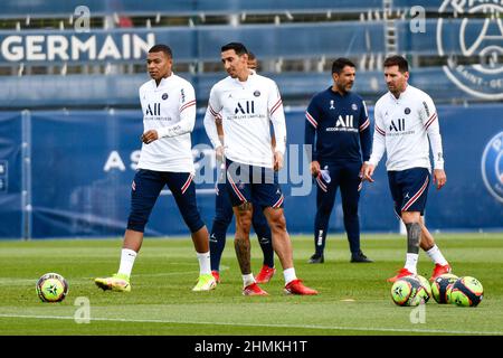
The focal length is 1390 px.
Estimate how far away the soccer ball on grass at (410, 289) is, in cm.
1129.7
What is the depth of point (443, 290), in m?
11.469
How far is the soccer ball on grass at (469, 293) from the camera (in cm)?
1116.4
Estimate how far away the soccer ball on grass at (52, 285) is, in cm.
1194.5
